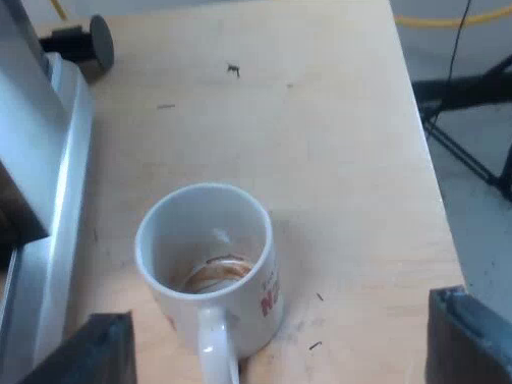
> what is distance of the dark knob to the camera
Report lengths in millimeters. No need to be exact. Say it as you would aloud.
Five hundred eighty-one millimetres
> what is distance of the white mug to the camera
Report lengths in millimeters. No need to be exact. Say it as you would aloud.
Four hundred thirteen millimetres
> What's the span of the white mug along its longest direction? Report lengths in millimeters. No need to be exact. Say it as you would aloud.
One hundred nineteen millimetres
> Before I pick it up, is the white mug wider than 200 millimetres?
No
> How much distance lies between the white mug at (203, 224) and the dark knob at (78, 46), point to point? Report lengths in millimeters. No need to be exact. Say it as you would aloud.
Two hundred sixty-seven millimetres
